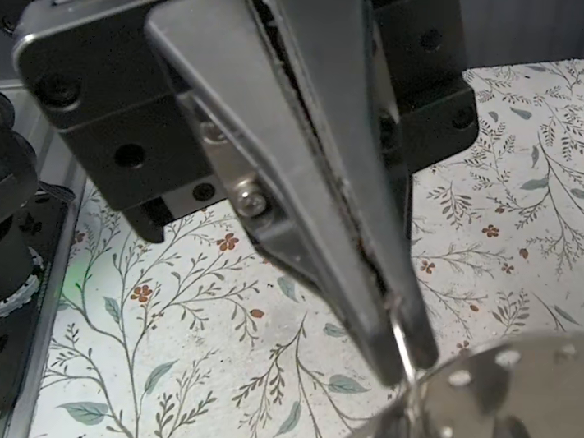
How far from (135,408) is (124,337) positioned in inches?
2.36

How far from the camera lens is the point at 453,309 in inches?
18.77

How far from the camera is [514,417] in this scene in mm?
94

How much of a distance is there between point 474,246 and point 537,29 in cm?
43.0

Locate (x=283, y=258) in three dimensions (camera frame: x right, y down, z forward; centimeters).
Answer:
(0.0, 0.8, 13.5)

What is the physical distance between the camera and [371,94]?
102mm

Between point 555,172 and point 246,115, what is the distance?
22.32 inches

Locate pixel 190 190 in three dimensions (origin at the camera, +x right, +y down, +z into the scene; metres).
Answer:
(-0.026, -0.009, 0.168)

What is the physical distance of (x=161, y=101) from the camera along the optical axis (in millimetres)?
144

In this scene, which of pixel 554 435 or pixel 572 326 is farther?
pixel 572 326

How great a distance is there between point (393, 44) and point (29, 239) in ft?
1.596

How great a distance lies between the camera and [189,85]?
0.374 feet

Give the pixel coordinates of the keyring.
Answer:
[554,386]

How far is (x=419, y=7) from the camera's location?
0.143 m

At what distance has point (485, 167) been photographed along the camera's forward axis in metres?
0.597

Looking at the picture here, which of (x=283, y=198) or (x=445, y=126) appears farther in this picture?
(x=445, y=126)

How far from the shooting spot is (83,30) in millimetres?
126

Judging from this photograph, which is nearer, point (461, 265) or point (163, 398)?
point (163, 398)
